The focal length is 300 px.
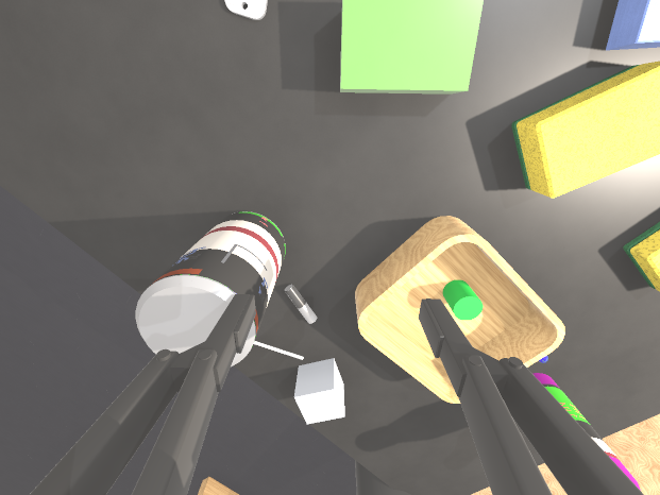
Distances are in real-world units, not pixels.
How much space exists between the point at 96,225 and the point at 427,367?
342mm

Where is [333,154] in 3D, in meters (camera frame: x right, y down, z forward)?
(0.003, -0.076, 0.244)

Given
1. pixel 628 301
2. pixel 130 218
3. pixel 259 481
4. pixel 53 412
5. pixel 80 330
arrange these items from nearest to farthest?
1. pixel 130 218
2. pixel 628 301
3. pixel 80 330
4. pixel 53 412
5. pixel 259 481

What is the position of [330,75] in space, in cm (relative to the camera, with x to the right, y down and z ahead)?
(0.0, -12.7, 22.2)

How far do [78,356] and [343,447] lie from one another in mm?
1481

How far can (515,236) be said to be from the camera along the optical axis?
27.0cm

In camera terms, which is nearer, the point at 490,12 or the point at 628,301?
the point at 490,12

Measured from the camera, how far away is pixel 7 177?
25.6cm

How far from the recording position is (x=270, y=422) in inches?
58.46

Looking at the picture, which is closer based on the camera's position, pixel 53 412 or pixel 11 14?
pixel 11 14

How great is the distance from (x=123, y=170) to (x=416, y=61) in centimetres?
24.0

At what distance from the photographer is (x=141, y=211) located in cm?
26.7

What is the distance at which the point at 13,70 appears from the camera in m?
0.22

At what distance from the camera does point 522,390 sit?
0.10 metres

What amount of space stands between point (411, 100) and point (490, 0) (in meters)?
0.08

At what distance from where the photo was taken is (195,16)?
0.686ft

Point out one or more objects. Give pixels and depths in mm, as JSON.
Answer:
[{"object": "can", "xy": [213, 284], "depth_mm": 157}, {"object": "tray", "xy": [466, 262], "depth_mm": 278}, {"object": "battery", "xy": [300, 304], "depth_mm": 291}, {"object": "cylinder", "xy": [462, 300], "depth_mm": 260}, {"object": "block", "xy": [408, 43], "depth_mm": 186}, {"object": "sponge", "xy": [597, 130], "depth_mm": 203}]

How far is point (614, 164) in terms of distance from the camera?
0.693ft
